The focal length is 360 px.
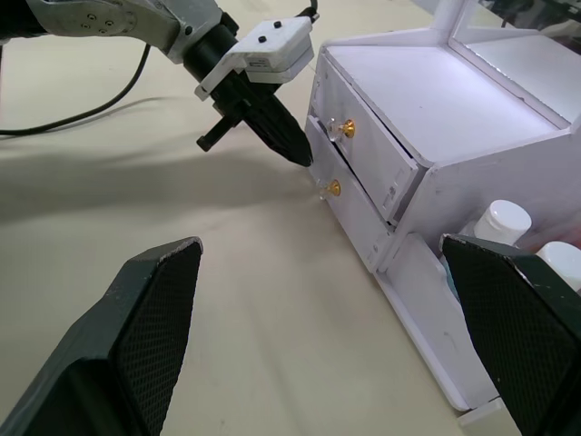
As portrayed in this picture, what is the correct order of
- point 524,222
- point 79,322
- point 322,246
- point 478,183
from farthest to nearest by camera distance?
point 322,246, point 478,183, point 524,222, point 79,322

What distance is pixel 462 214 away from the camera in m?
0.249

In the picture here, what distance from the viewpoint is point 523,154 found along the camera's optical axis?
220mm

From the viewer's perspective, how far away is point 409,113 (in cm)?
23.8

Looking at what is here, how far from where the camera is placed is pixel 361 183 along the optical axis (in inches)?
10.20

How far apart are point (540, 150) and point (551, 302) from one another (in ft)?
0.675

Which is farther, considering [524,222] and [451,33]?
[451,33]

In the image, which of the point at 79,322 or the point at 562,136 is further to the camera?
the point at 562,136

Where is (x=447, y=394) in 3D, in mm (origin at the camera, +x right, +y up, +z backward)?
(100, -115, -228)

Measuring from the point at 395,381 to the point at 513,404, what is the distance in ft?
0.592

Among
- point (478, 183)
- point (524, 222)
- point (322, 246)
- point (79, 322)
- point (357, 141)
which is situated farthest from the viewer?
point (322, 246)

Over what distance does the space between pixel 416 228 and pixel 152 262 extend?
0.202 metres

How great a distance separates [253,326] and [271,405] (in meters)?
0.052

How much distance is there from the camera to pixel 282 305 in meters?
0.260

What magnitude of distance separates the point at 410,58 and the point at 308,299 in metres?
0.218

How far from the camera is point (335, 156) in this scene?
297mm

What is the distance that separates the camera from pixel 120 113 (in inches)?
14.97

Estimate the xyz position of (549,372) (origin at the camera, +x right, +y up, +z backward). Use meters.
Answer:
(0.046, -0.028, -0.062)

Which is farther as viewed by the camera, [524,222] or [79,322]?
[524,222]

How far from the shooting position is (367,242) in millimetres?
275

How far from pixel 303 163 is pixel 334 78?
0.241ft

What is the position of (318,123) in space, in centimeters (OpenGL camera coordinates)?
(2.3, 8.3, -31.5)

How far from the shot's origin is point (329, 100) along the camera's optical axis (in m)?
0.287
